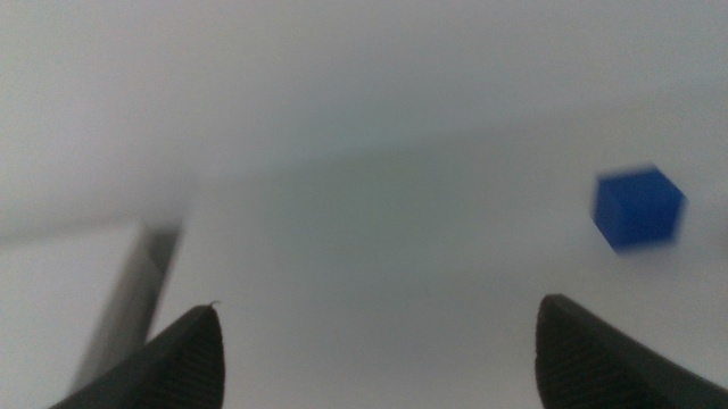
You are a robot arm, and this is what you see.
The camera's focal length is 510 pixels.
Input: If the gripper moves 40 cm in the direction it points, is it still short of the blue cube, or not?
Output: No
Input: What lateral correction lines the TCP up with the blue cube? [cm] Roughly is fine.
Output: right 20
